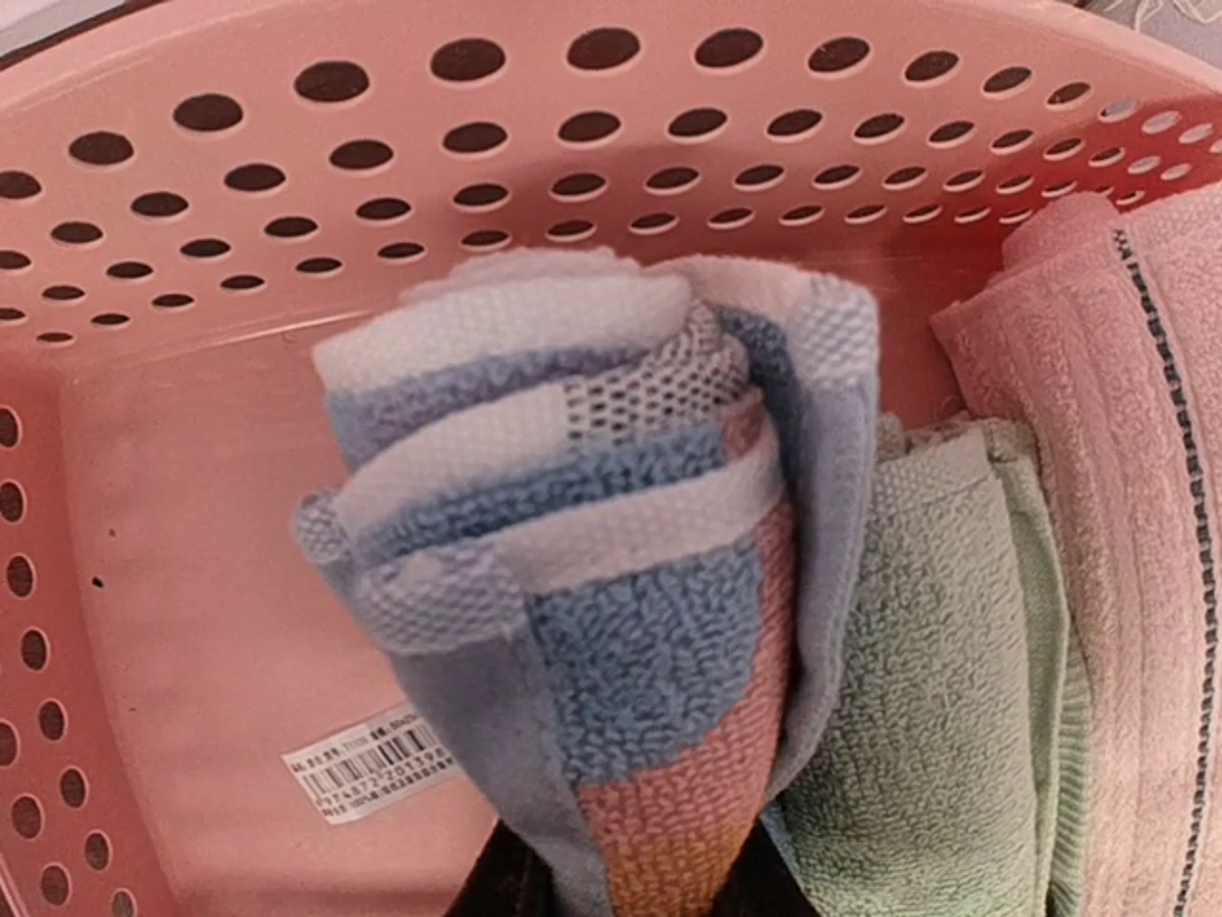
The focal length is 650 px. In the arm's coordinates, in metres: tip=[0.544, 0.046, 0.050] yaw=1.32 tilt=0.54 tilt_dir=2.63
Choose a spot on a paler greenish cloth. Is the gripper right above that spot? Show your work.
Paler greenish cloth: pixel (936, 803)
Going straight down, the gripper lands at: (630, 801)
Offset right in the image ≈ 0.041 m
Offset up in the image ≈ 0.001 m
Image right, in the arm's axes = (cos(yaw), sin(yaw)) = (cos(1.32), sin(1.32)) = (0.248, 0.969)
Image up, in the arm's axes = (-sin(yaw), cos(yaw)) = (-0.969, 0.248)
Move = offset right * image right + offset up * image up = 0.041 * (0.248, 0.969) + 0.001 * (-0.969, 0.248) = (0.009, 0.040) m
New position = tip + move = (0.544, 0.046) + (0.009, 0.040) = (0.553, 0.086) m
Distance to move = sqrt(0.009^2 + 0.040^2) = 0.041 m
Lined up (within 0.02 m)? 0.041 >= 0.02, so no
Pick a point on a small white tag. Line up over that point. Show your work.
Small white tag: pixel (388, 759)
Going straight down, the gripper lands at: (630, 801)
Offset right in the image ≈ -0.045 m
Offset up in the image ≈ -0.004 m
Image right, in the arm's axes = (cos(yaw), sin(yaw)) = (cos(1.32), sin(1.32)) = (0.248, 0.969)
Image up, in the arm's axes = (-sin(yaw), cos(yaw)) = (-0.969, 0.248)
Move = offset right * image right + offset up * image up = -0.045 * (0.248, 0.969) + (-0.004) * (-0.969, 0.248) = (-0.007, -0.045) m
New position = tip + move = (0.544, 0.046) + (-0.007, -0.045) = (0.537, 0.001) m
Distance to move = sqrt((-0.007)^2 + (-0.045)^2) = 0.046 m
Lined up before moving (within 0.02 m)? 0.046 >= 0.02, so no
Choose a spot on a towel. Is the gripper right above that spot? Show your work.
Towel: pixel (558, 545)
Going straight down, the gripper lands at: (630, 801)
Offset right in the image ≈ -0.012 m
Offset up in the image ≈ 0.042 m
Image right, in the arm's axes = (cos(yaw), sin(yaw)) = (cos(1.32), sin(1.32)) = (0.248, 0.969)
Image up, in the arm's axes = (-sin(yaw), cos(yaw)) = (-0.969, 0.248)
Move = offset right * image right + offset up * image up = -0.012 * (0.248, 0.969) + 0.042 * (-0.969, 0.248) = (-0.044, -0.001) m
New position = tip + move = (0.544, 0.046) + (-0.044, -0.001) = (0.500, 0.045) m
Distance to move = sqrt((-0.044)^2 + (-0.001)^2) = 0.044 m
Lined up (within 0.02 m)? 0.044 >= 0.02, so no
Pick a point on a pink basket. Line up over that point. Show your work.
Pink basket: pixel (231, 172)
Going straight down, the gripper lands at: (630, 801)
Offset right in the image ≈ -0.056 m
Offset up in the image ≈ 0.089 m
Image right, in the arm's axes = (cos(yaw), sin(yaw)) = (cos(1.32), sin(1.32)) = (0.248, 0.969)
Image up, in the arm's axes = (-sin(yaw), cos(yaw)) = (-0.969, 0.248)
Move = offset right * image right + offset up * image up = -0.056 * (0.248, 0.969) + 0.089 * (-0.969, 0.248) = (-0.100, -0.032) m
New position = tip + move = (0.544, 0.046) + (-0.100, -0.032) = (0.444, 0.014) m
Distance to move = sqrt((-0.100)^2 + (-0.032)^2) = 0.105 m
Lined up before moving (within 0.02 m)? 0.105 >= 0.02, so no
